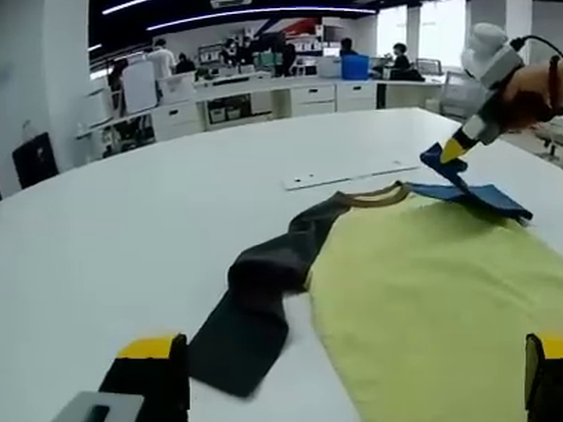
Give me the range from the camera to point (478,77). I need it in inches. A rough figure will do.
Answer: From where the picture was taken, point (478,77) is about 10in away.
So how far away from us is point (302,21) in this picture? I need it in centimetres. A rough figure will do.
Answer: From the viewpoint of this photo, point (302,21) is 571cm away.
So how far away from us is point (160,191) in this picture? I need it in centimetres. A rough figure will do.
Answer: Point (160,191) lies at roughly 65cm from the camera.
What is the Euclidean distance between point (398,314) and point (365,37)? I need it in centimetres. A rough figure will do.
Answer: The straight-line distance between point (398,314) and point (365,37) is 729cm.
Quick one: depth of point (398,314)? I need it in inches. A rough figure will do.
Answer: The range from the camera to point (398,314) is 10in.
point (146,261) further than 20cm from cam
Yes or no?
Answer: Yes
